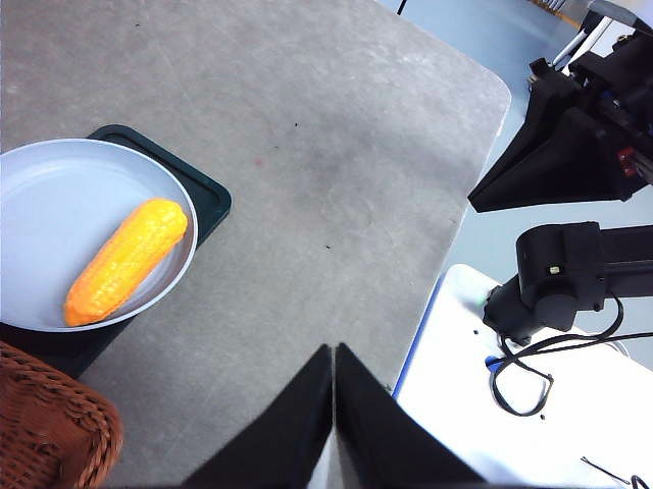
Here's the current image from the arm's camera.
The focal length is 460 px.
Prompt: Can you measure the spot at pixel (322, 88) to the plate at pixel (51, 204)?
A. 184.7cm
B. 84.8cm
C. 38.9cm
Response: C

Prompt: Tell me the distance from the camera to the spot at pixel (322, 88).
A. 67.2cm
B. 105.6cm
Response: A

Prompt: Could you estimate how far the plate at pixel (51, 204) is from the camera?
A. 23.5cm
B. 44.3cm
C. 83.4cm
Response: B

Prompt: Which of these two is further from the camera: the spot at pixel (448, 212), the spot at pixel (168, 467)?
A. the spot at pixel (448, 212)
B. the spot at pixel (168, 467)
Response: A

Prompt: Estimate, in the real 3D scene, the distance from the spot at pixel (92, 222) to the spot at pixel (31, 124).
A. 14.4cm
B. 7.3cm
C. 10.2cm
D. 5.2cm
Response: A

Prompt: What is the depth value of the spot at pixel (520, 443)?
A. 29.0cm
B. 46.6cm
C. 74.8cm
Response: B

